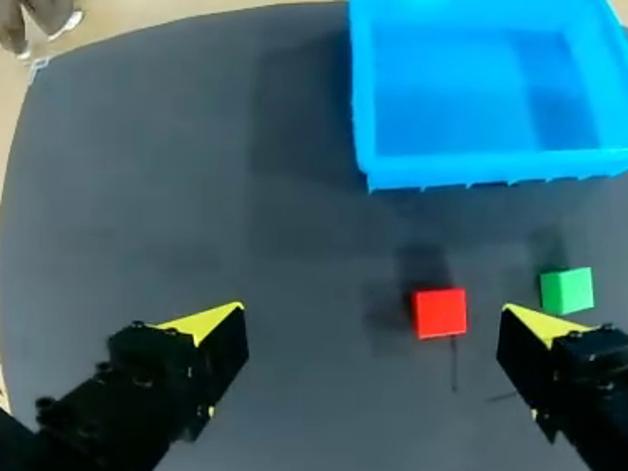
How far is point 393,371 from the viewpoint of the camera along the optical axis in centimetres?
22.9

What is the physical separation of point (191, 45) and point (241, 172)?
0.149 meters

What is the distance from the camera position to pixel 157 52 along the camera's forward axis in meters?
0.294

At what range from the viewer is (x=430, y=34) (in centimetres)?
25.1

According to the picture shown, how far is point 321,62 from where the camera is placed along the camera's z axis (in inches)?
10.55

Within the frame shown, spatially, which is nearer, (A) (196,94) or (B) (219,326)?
(B) (219,326)

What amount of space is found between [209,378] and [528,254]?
229 mm

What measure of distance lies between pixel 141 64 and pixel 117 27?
1410mm

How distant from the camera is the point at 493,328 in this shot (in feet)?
0.725

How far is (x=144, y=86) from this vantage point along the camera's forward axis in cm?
29.0

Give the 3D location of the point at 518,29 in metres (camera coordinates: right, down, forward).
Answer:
(0.183, -0.185, 0.239)

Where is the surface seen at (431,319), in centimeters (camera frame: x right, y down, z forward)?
(7.0, 5.4, 20.4)

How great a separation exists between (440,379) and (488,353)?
0.039 metres

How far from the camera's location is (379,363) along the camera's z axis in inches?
9.09

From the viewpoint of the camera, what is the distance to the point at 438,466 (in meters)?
0.213

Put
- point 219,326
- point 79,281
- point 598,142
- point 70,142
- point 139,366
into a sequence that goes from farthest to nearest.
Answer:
point 70,142 → point 79,281 → point 598,142 → point 219,326 → point 139,366

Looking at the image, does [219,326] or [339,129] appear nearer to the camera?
[219,326]

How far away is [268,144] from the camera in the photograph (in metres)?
0.264

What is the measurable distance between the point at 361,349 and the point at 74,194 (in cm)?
28.6

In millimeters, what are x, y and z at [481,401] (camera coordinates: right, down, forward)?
(114, 126, 215)

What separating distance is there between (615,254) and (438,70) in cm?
21.7

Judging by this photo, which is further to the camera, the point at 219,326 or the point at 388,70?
the point at 388,70

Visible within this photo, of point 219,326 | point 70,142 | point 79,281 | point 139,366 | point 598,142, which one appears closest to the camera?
point 139,366
